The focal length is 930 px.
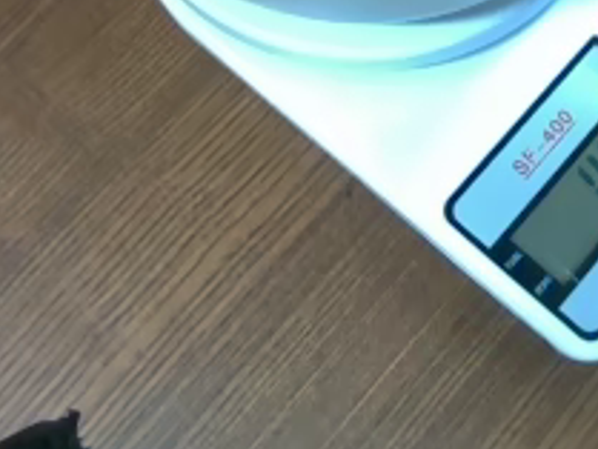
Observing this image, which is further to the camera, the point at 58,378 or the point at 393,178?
the point at 58,378

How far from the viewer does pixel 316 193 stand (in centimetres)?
28.2

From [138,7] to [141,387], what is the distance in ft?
0.373

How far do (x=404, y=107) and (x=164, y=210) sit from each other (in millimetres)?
78

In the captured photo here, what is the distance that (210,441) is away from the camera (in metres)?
0.275

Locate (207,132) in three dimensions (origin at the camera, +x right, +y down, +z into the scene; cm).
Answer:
(-2.6, -2.8, 29.1)

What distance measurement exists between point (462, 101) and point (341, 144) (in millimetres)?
35

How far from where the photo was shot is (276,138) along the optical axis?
11.29 inches

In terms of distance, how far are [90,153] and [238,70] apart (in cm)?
5.4

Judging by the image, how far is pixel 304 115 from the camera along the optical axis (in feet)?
0.866

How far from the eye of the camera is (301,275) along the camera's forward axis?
27.9cm

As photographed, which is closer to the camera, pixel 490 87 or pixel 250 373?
pixel 490 87

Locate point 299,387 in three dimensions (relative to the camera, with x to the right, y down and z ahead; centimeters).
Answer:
(0.1, 4.5, 27.3)

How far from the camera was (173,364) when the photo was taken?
28.1 cm

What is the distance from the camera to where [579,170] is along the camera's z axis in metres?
0.249

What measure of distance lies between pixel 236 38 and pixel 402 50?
0.047m

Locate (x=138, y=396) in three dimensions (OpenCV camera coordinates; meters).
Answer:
(-0.042, 0.047, 0.281)

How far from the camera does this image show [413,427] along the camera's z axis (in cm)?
26.6

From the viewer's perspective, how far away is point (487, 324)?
0.267 m

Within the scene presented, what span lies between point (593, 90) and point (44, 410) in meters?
0.176
